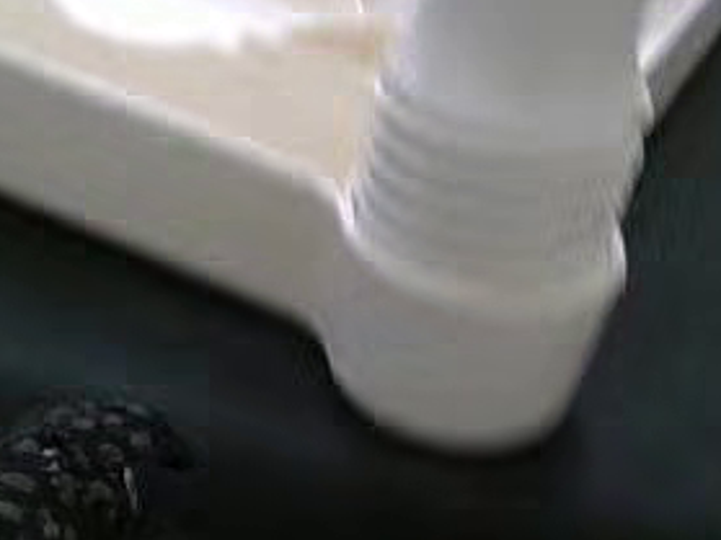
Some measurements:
camera range to pixel 81,494: 0.080 m
measured depth of the ribbed threaded collar near 494,176: 0.170 m
nearer to lens (pixel 525,435 / pixel 507,174): Pixel 507,174
